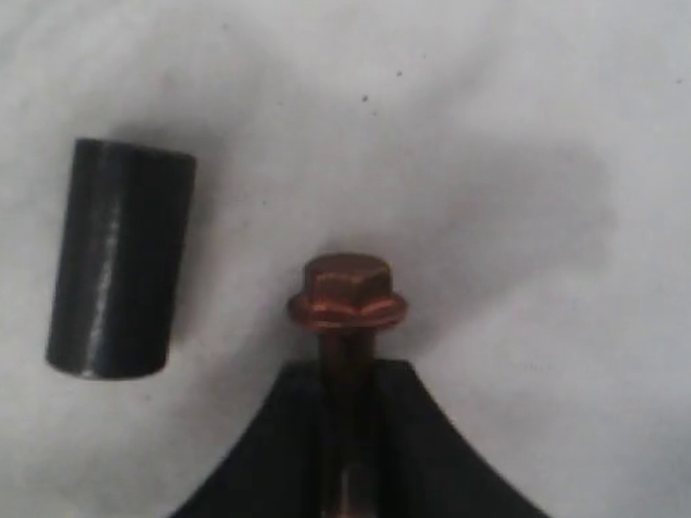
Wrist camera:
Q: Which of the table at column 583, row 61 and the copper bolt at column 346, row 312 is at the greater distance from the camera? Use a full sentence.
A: Of the table at column 583, row 61 and the copper bolt at column 346, row 312, the one with the larger depth is the table.
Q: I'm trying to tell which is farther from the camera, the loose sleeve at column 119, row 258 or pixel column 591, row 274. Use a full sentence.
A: In this photo, of the loose sleeve at column 119, row 258 and pixel column 591, row 274, the more distant one is pixel column 591, row 274.
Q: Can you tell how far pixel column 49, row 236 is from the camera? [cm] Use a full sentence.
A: The distance from the camera to pixel column 49, row 236 is 11.5cm.
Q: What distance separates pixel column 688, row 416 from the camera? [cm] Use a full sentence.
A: The camera is separated from pixel column 688, row 416 by 16.9cm.
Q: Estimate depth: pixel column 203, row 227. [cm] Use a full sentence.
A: The distance from the camera to pixel column 203, row 227 is 12.3cm.
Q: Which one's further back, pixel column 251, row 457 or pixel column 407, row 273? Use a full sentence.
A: Measured from the camera, the farther of pixel column 251, row 457 and pixel column 407, row 273 is pixel column 407, row 273.
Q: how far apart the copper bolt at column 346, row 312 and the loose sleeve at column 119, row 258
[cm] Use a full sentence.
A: The copper bolt at column 346, row 312 and the loose sleeve at column 119, row 258 are 3.7cm apart.
